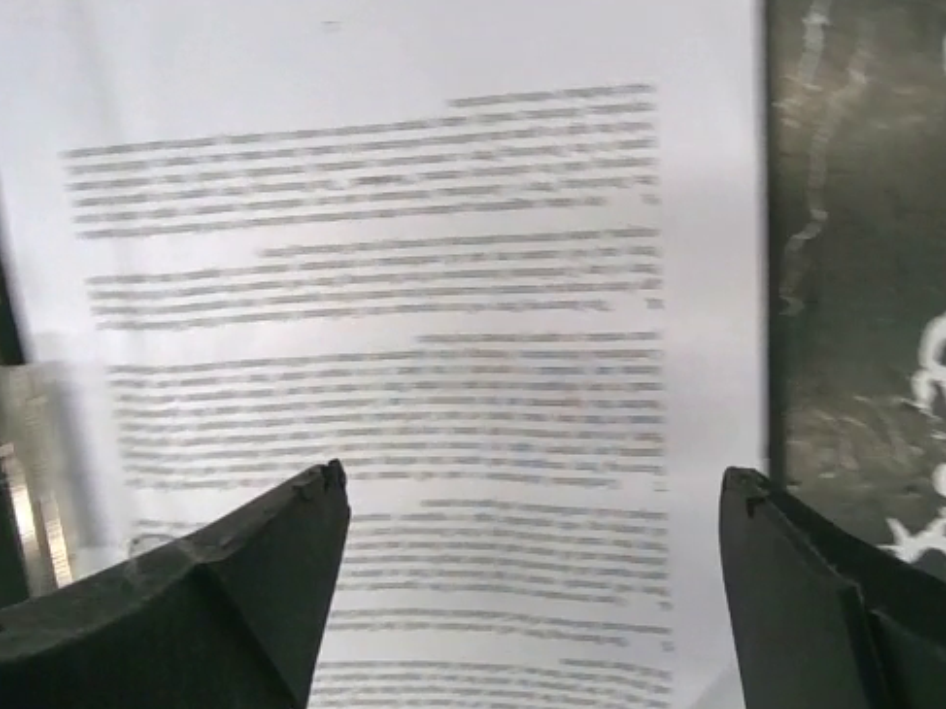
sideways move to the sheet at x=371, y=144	left: 4.3 cm
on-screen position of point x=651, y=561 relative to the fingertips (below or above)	below
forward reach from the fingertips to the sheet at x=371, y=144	10.9 cm
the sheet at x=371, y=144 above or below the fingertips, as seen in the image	above
